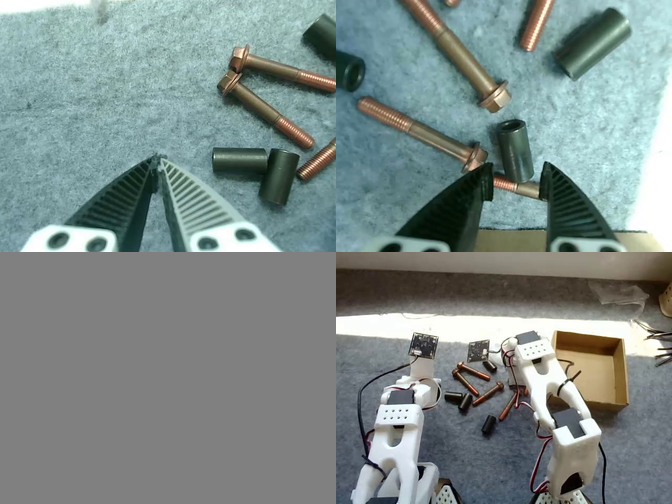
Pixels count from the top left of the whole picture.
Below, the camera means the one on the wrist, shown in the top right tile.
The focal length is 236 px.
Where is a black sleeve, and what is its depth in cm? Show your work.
Location: (514, 150)
Endpoints: (509, 120), (520, 183)
Apparent size = √((520 − 509)² + (183 − 120)²) = 64 px
True size ≈ 3.8 cm
Depth = focal length × true size ÷ apparent size = 236 × 3.8 ÷ 64 = 14.0 cm
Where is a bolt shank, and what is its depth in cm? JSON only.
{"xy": [517, 185], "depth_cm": 15.1}
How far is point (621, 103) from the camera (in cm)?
14.1
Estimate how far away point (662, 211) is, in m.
0.178
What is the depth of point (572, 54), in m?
0.114
